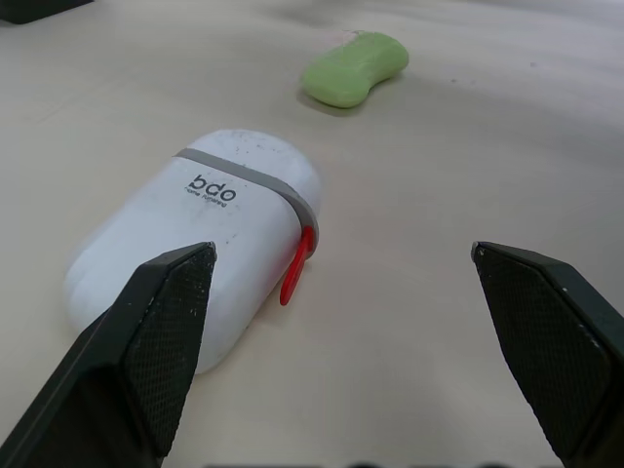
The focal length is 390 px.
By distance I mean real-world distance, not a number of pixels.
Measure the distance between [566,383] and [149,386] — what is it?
0.237ft

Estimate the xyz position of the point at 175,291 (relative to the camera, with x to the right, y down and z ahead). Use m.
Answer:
(-0.027, 0.011, 0.075)

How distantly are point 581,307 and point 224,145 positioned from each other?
140 millimetres

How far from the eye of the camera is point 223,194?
14.3 centimetres

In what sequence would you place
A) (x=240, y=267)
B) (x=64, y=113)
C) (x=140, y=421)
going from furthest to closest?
(x=64, y=113) → (x=240, y=267) → (x=140, y=421)

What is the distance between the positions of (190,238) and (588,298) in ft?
0.361

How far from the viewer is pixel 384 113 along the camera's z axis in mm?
258

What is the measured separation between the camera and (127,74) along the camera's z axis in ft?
0.937

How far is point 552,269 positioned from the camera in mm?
74

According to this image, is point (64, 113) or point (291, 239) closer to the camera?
point (291, 239)

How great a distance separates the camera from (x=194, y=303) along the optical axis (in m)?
0.087

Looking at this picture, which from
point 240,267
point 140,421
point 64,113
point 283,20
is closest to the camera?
point 140,421

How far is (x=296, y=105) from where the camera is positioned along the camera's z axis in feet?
0.858

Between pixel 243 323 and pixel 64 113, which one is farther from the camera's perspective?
pixel 64 113

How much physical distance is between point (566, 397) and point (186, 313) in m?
0.075

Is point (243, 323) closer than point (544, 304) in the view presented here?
No

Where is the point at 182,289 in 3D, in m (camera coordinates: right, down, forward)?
(-0.027, 0.011, 0.080)

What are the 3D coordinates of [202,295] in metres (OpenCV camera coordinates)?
(-0.027, 0.015, 0.094)

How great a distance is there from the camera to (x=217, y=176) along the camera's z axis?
149 millimetres

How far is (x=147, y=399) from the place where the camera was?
0.206ft

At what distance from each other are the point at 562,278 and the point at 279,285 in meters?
0.110

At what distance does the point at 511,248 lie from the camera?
0.090 metres

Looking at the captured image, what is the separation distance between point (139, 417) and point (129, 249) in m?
0.076
